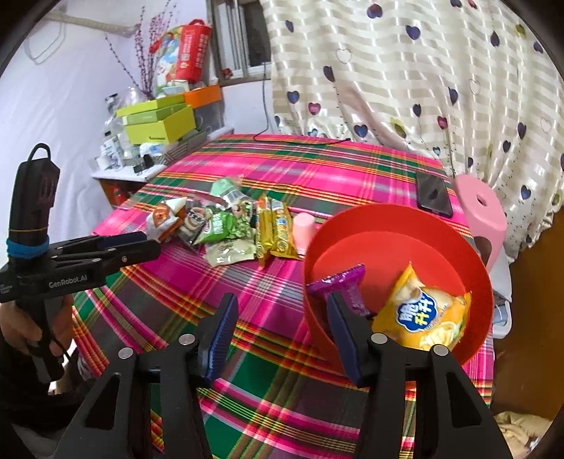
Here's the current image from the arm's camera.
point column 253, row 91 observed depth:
0.740 m.
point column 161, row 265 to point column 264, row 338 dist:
0.193 m.
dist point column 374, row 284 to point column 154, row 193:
0.507 m.
